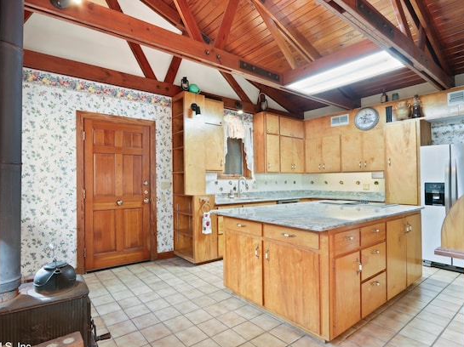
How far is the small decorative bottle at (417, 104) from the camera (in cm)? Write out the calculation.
Endpoints: (415, 94), (417, 118)
True span ~ 36.0 cm
Apparent span = sqrt((417 - 415)**2 + (118 - 94)**2) = 24 px
Focal length ~ 270 px
Distance from the camera = focal length * true span / apparent span = 270 * 36.0 / 24 = 405.0 cm
